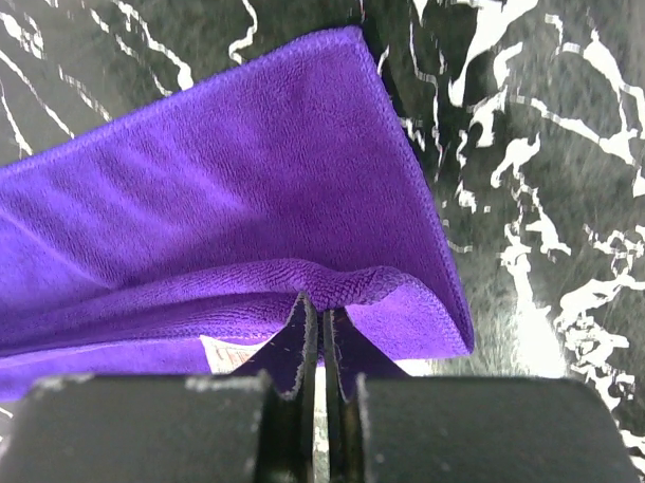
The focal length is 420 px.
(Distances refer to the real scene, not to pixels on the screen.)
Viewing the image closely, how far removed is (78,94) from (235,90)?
0.267 ft

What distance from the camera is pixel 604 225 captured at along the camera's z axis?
16.7cm

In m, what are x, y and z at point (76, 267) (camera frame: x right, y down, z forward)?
(-0.143, 0.015, 0.240)

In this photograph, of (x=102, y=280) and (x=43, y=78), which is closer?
(x=43, y=78)

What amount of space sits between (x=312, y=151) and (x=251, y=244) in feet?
0.192

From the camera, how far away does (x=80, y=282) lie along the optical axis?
247mm

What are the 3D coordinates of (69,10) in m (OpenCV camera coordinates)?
(-0.104, -0.095, 0.171)

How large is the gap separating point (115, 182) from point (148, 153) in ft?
0.095

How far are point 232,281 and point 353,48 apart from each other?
117 mm

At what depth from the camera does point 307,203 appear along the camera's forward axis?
0.608ft

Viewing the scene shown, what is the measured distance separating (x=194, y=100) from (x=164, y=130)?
0.071ft

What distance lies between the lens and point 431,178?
0.173 m

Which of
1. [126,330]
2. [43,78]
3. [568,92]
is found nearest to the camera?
[568,92]

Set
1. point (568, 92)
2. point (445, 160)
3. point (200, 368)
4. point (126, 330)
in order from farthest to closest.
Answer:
point (200, 368)
point (126, 330)
point (445, 160)
point (568, 92)

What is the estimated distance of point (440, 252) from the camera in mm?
174

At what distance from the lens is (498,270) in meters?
0.189

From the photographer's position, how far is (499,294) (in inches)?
7.69

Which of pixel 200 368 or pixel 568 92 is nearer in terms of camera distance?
pixel 568 92

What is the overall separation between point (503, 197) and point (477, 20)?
68 millimetres

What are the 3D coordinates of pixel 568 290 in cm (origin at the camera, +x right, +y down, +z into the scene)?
(11.2, 2.2, 18.6)

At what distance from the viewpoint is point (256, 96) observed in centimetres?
16.5

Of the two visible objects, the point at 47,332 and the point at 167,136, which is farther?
the point at 47,332

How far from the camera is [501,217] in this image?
0.575 feet
